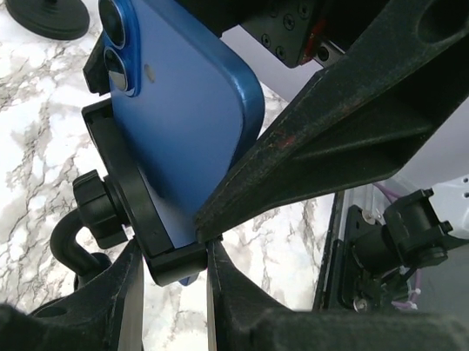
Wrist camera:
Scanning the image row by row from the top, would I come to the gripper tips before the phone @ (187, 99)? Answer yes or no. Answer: No
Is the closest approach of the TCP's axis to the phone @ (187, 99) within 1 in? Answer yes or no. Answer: No
